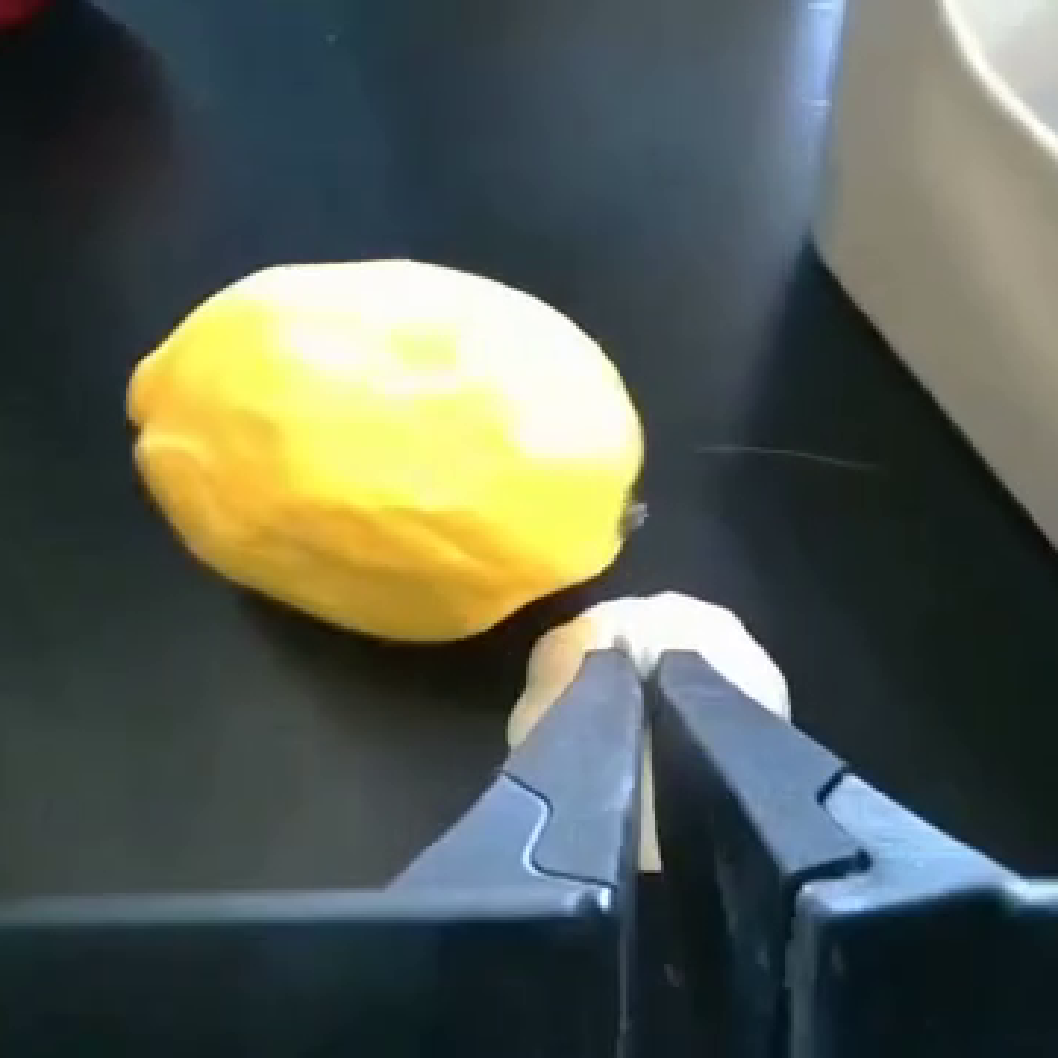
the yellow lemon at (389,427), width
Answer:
4.7 centimetres.
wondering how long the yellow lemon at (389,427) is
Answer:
6.7 centimetres.
